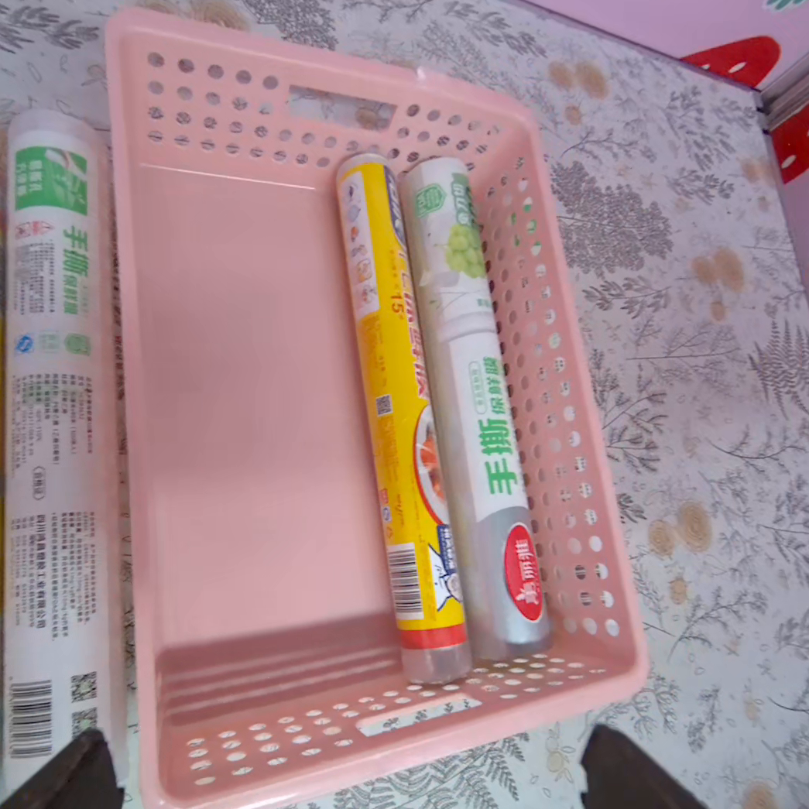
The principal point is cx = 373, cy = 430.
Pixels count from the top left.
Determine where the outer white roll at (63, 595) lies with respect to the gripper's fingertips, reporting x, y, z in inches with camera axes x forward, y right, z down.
5.0, -5.0, 0.3
